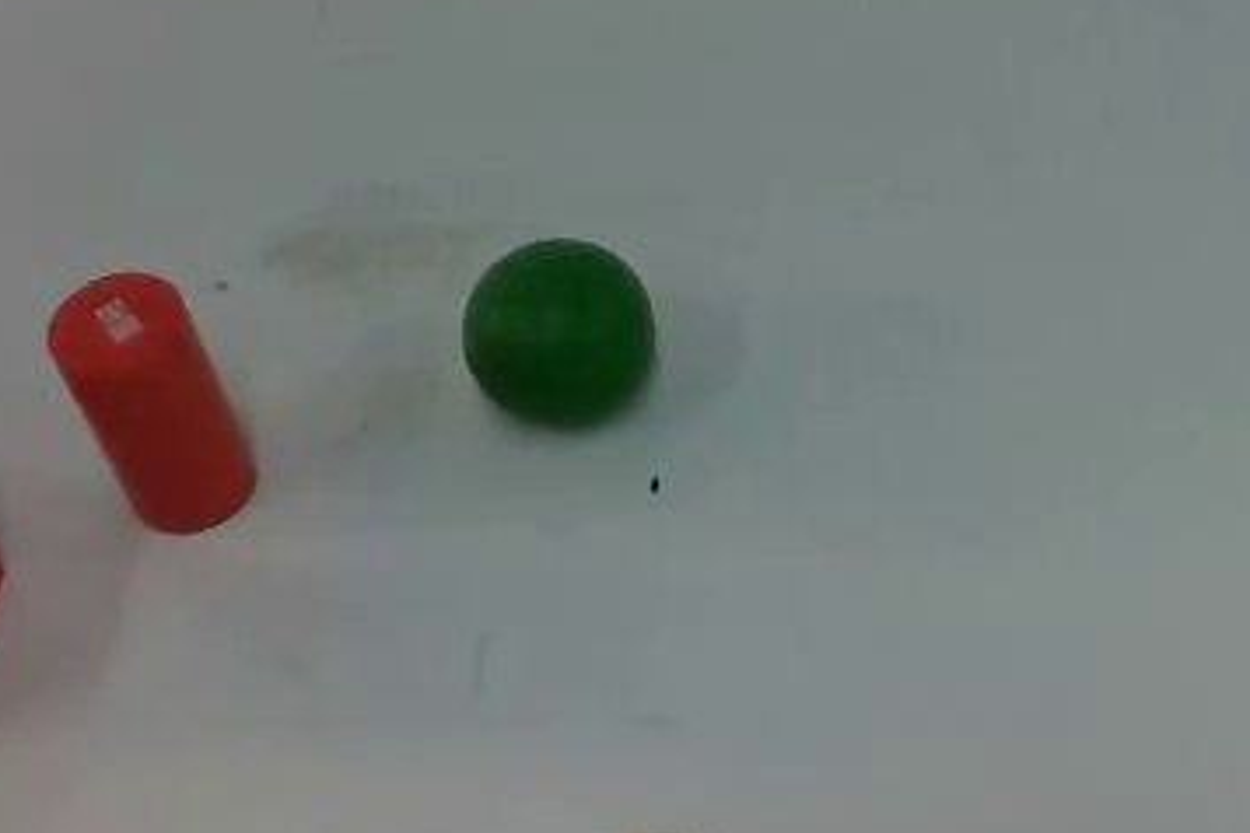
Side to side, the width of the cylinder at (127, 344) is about 2.7 cm.
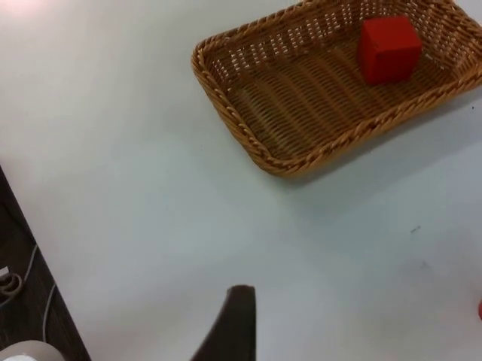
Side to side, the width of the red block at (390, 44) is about 6.9 cm.
